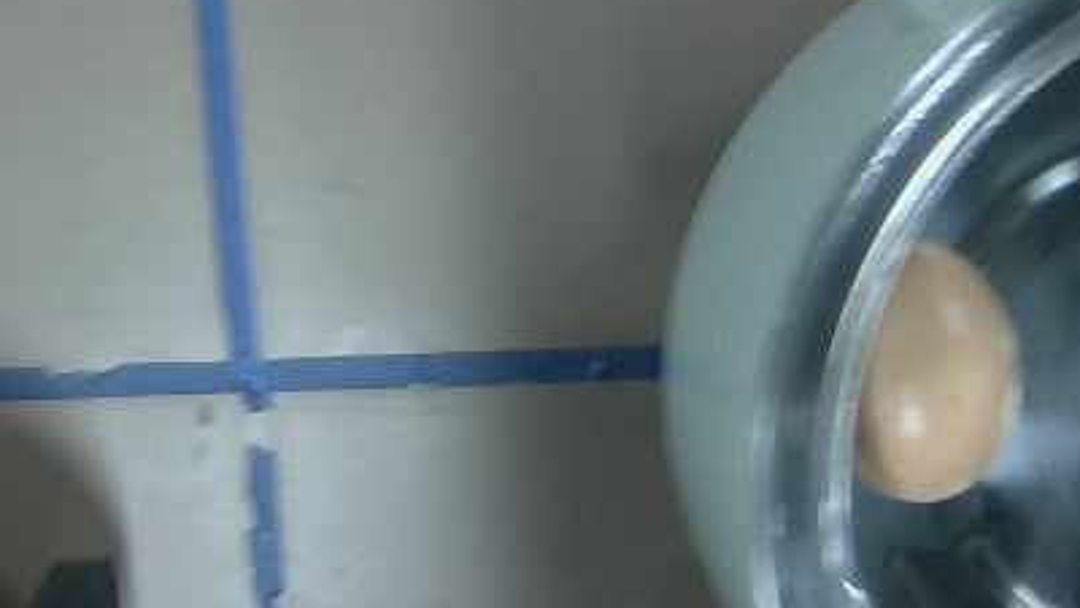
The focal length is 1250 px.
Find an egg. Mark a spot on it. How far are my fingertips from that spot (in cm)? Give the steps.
Where the fingertips would meet: at (489, 588), depth ≈ 16.0 cm
Egg: at (940, 393), depth ≈ 29.7 cm
Ahead = object depth − fingertip depth = 29.7 − 16.0 = 13.7 cm
Right of the fingertips ≈ 11.7 cm
Down from the fingertips ≈ 0.3 cm
Distance = √(ahead² + right² + down²) = √(13.7² + 11.7² + 0.3²) = 18.0 cm
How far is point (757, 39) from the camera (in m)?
0.402
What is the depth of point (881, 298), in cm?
25.3
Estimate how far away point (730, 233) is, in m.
0.300
